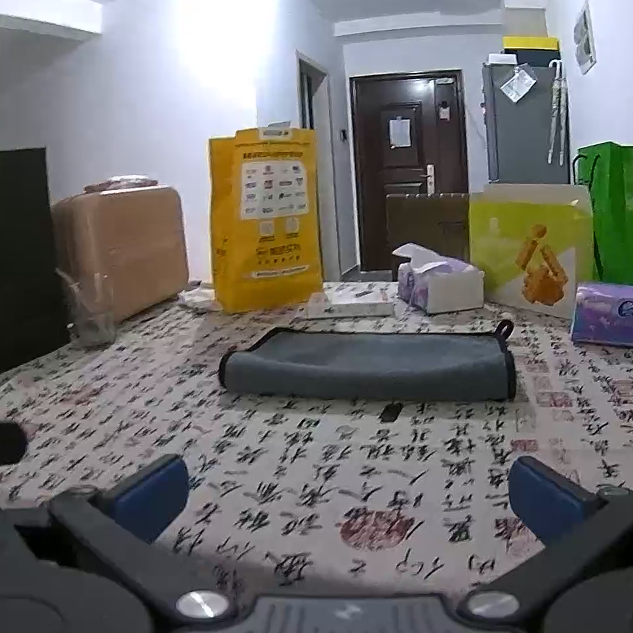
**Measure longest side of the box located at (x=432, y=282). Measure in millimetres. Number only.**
151

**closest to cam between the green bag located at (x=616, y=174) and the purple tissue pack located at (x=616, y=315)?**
purple tissue pack

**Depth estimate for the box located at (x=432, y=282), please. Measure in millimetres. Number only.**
739

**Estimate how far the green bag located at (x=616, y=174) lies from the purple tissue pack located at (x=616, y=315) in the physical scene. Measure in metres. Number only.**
0.263

